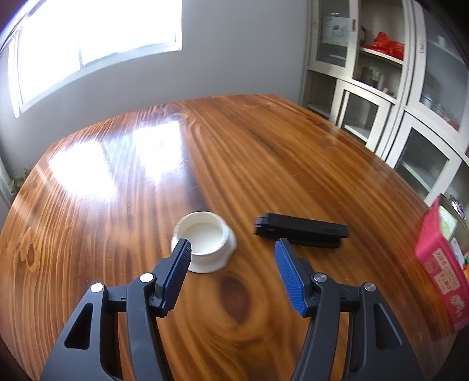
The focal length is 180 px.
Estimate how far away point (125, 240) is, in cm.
18.0
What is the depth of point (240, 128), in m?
0.39
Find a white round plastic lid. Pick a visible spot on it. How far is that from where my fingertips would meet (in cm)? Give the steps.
Where the fingertips would meet: at (230, 242), depth ~ 13.1 cm
White round plastic lid: at (212, 240), depth ~ 16.9 cm
Forward = object depth - fingertip depth = 16.9 - 13.1 = 3.8 cm
Right of the fingertips ~ -1.8 cm
Down from the fingertips ~ 0.8 cm
Total distance = sqrt(forward**2 + right**2 + down**2) = sqrt(3.8**2 + (-1.8)**2 + 0.8**2) = 4.3 cm
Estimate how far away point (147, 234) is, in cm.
18.8
